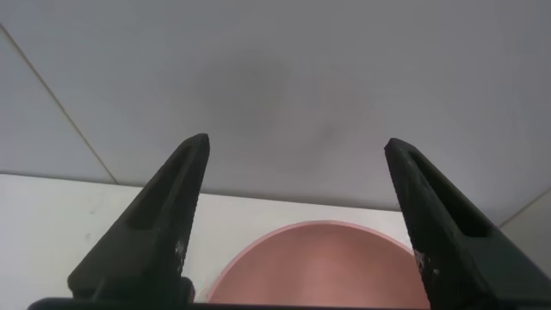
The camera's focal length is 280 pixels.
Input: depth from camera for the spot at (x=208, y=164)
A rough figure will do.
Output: 256 mm
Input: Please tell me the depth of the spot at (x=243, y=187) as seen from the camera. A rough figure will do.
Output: 277 mm
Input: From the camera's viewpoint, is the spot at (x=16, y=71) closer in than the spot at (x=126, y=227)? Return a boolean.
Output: false
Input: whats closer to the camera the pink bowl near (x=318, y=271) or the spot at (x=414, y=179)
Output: the spot at (x=414, y=179)
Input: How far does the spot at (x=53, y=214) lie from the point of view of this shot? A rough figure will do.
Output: 268 mm
